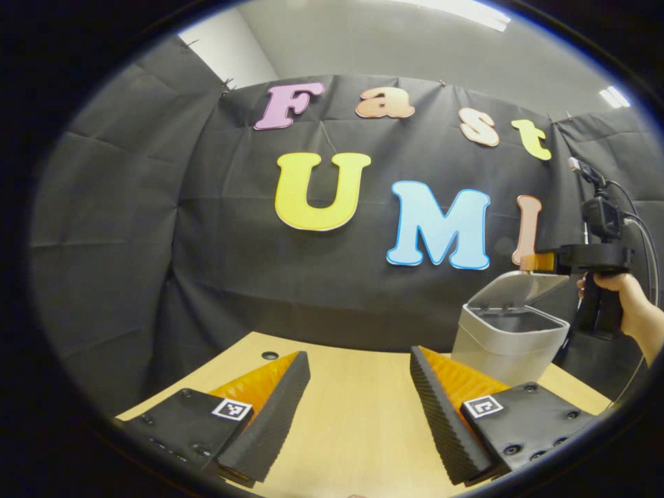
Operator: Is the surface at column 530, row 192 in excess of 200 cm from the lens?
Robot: No.
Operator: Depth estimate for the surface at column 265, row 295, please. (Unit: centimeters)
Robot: 80.6 cm.
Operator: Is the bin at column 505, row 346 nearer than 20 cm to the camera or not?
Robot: No.
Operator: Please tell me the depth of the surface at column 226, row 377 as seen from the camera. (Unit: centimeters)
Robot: 47.4 cm.
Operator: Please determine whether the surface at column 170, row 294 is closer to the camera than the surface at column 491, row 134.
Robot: No.
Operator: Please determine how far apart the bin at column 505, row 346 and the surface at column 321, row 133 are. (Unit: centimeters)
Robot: 97.4 cm.
